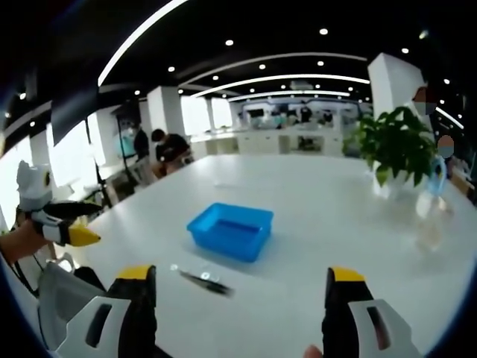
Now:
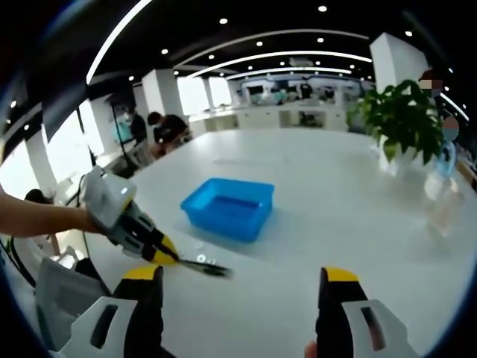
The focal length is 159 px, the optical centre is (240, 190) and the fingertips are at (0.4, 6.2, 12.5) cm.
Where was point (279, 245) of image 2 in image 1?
[277, 265]
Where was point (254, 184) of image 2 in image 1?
[254, 210]
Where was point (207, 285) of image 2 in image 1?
[211, 300]
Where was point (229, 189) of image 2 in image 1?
[231, 214]
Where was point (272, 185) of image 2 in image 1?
[271, 212]
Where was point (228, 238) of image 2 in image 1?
[230, 258]
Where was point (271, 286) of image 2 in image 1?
[270, 301]
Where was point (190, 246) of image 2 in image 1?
[195, 264]
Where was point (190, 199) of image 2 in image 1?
[196, 222]
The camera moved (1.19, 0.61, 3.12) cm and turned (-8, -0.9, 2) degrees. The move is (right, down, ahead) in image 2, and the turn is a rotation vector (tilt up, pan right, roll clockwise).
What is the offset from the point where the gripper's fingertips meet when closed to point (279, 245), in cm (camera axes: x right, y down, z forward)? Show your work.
Same point in image 1: (277, 265)
Lens distortion: small
Without the rotation = (277, 265) rotated by (8, 0.9, -2) degrees = (280, 238)
Parallax in y = 238 − 245 = -7 px, too small to triangulate
Depth by eye ≈ 26.0 cm
Right of the camera ≈ 6.7 cm
Down from the camera ≈ 9.5 cm
From the fingertips = (right, down, depth) − fingertips = (6.7, 9.5, 26.0) − (0.4, 6.2, 12.5) = (6.3, 3.3, 13.5) cm
Between the fingers? no
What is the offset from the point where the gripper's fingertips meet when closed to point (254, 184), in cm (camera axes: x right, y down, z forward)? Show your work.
Same point in image 1: (254, 210)
Lens distortion: small
Without the rotation = (254, 210) rotated by (8, 0.9, -2) degrees = (257, 187)
Parallax in x = 257 − 254 = 3 px, too small to triangulate
Depth by eye ≈ 33.9 cm
Right of the camera = (x − centre x) × depth ÷ focal length = (254 − 240) × 33.9 ÷ 159 = 3.0 cm
Down from the camera = (y − centre y) × depth ÷ focal length = (184 − 190) × 33.9 ÷ 159 = -1.3 cm
From the fingertips = (right, down, depth) − fingertips = (3.0, -1.3, 33.9) − (0.4, 6.2, 12.5) = (2.6, -7.5, 21.4) cm
Between the fingers? no
